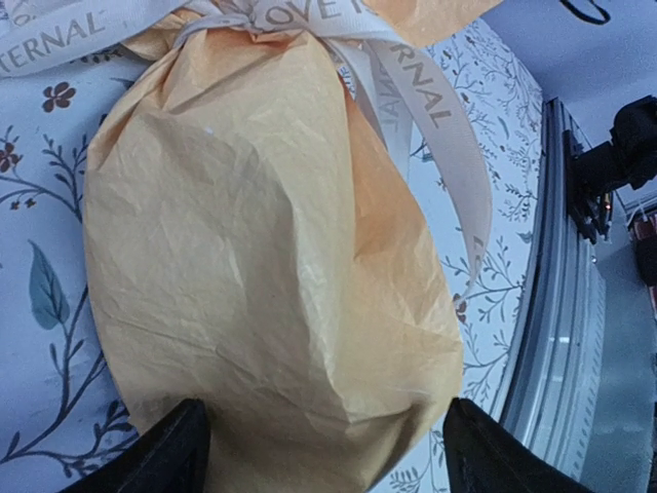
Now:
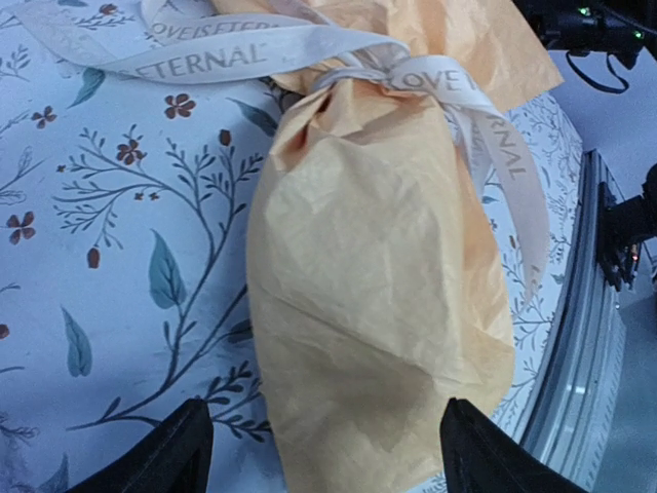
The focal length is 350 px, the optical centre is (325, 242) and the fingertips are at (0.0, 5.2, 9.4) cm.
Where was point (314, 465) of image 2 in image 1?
out of view
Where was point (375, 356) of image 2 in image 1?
[238, 377]
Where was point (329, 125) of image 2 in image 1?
[166, 95]
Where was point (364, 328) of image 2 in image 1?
[222, 342]
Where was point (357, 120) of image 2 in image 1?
[203, 81]
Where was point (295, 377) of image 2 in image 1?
[164, 403]
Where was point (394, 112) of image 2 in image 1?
[256, 61]
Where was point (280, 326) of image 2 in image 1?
[134, 349]
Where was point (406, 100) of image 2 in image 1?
[278, 43]
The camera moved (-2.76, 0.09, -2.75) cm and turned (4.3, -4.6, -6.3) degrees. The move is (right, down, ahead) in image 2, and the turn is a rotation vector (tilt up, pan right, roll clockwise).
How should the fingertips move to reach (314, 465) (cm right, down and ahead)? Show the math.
In image 1: out of view, so can't triangulate
Depth by eye ≈ 10.3 cm
Right of the camera ≈ -0.4 cm
Down from the camera ≈ 7.6 cm
From the fingertips = (right, down, depth) - fingertips = (-0.4, 7.6, 10.3) - (0.0, 5.2, 9.4) = (-0.4, 2.4, 0.9) cm
If I closed now, would that point be between the fingertips? no
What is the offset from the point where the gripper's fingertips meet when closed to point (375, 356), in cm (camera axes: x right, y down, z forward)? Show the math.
In image 1: (238, 377)
Lens distortion: small
Without the rotation = (238, 377) rotated by (-4.3, 4.6, 6.3) degrees = (249, 396)
Parallax in x = 249 - 375 = -126 px
Pixels from centre = 249 - 325 = -76 px
Depth = (focal length · move right - pixels from centre · move ahead) / parallax = (350 · (-2.76) - (-76) · (-2.75)) / (-126) = (-966 - 209) / (-126) = -1175 / (-126) = 9.3 cm
Right of the camera ≈ 1.4 cm
Down from the camera ≈ 3.2 cm
From the fingertips = (right, down, depth) - fingertips = (1.4, 3.2, 9.3) - (0.0, 5.2, 9.4) = (1.4, -2.0, -0.1) cm
If I closed now, would that point be between the fingertips? maybe
